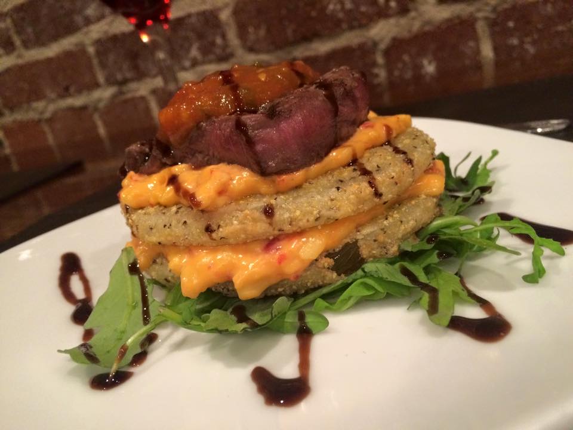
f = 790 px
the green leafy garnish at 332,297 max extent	15.4 cm
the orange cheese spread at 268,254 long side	9.3 cm
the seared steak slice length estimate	7.5 cm
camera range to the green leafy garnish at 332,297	24.4 cm
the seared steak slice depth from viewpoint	23.3 cm
